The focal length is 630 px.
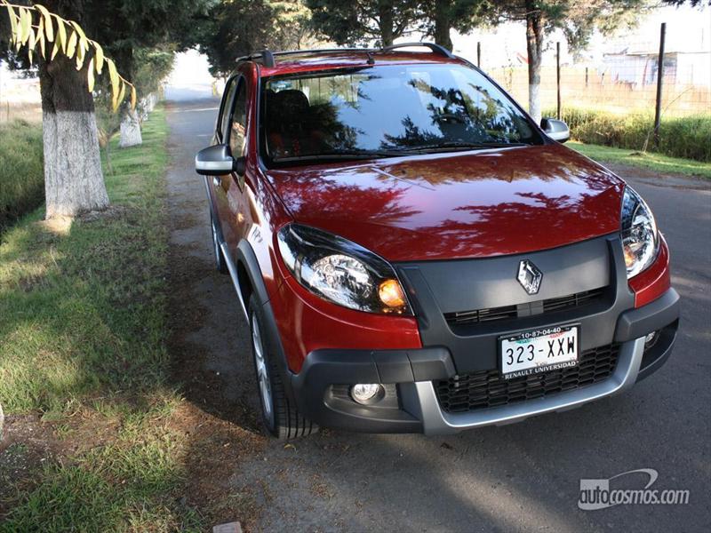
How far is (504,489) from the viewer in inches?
106

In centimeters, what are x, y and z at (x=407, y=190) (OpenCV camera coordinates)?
(24, -35, 289)

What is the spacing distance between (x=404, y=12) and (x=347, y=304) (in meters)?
17.1

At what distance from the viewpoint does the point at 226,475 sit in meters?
2.85

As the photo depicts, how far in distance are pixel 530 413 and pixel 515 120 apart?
2.05 metres

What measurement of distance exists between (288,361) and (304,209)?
659 millimetres

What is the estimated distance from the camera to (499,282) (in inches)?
95.0

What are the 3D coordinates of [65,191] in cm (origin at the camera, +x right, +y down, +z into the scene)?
(-381, -99, 828)

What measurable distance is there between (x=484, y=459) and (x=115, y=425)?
189 centimetres

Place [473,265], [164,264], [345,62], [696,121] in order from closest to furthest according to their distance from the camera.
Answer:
[473,265] < [345,62] < [164,264] < [696,121]

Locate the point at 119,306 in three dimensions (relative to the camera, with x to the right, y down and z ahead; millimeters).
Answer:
(-1854, 318, 4953)

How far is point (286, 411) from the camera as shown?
284 cm

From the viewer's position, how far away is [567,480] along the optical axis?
8.89 ft

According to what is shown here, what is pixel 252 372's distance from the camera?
3881 millimetres

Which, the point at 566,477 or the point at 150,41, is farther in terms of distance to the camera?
the point at 150,41

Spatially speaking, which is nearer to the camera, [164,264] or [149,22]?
[164,264]

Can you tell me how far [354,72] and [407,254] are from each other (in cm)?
191

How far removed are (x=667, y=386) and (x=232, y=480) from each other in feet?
7.68

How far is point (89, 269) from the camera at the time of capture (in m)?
5.85

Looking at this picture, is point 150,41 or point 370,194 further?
point 150,41

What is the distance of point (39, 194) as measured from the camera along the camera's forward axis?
13.3 m

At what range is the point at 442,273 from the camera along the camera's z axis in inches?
94.5

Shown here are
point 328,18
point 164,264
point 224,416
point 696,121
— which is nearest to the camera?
point 224,416
